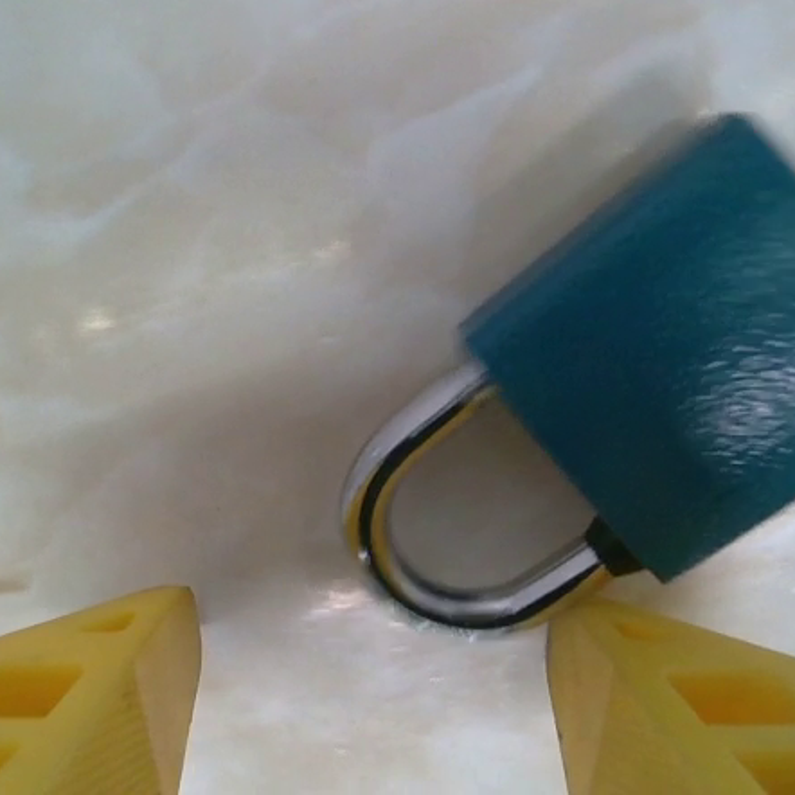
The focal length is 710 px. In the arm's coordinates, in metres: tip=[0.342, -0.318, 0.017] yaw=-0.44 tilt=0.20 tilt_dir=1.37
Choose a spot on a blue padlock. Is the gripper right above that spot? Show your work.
Blue padlock: at (705, 355)
Where the gripper would land: (374, 618)
Error right in the image: about 0.032 m
Error up in the image: about 0.042 m
Image right, in the arm's axes = (cos(yaw), sin(yaw)) = (cos(-0.44), sin(-0.44)) = (0.905, -0.426)
Image up, in the arm's axes = (-sin(yaw), cos(yaw)) = (0.426, 0.905)
Move = error right * image right + error up * image up = 0.032 * (0.905, -0.426) + 0.042 * (0.426, 0.905) = (0.047, 0.024) m
Goal = tip + move = (0.342, -0.318) + (0.047, 0.024) = (0.389, -0.294) m
Length of the move = sqrt(0.047^2 + 0.024^2) = 0.053 m
Lined up (within 0.02 m)? 0.053 >= 0.02, so no
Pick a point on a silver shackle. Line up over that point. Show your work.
Silver shackle: at (427, 524)
Where the gripper would land: (374, 618)
Error right in the image: about 0.007 m
Error up in the image: about 0.015 m
Image right, in the arm's axes = (cos(yaw), sin(yaw)) = (cos(-0.44), sin(-0.44)) = (0.905, -0.426)
Image up, in the arm's axes = (-sin(yaw), cos(yaw)) = (0.426, 0.905)
Move = error right * image right + error up * image up = 0.007 * (0.905, -0.426) + 0.015 * (0.426, 0.905) = (0.013, 0.011) m
Goal = tip + move = (0.342, -0.318) + (0.013, 0.011) = (0.355, -0.307) m
Length of the move = sqrt(0.013^2 + 0.011^2) = 0.017 m
Lined up before moving (within 0.02 m)? 0.017 < 0.02, so yes
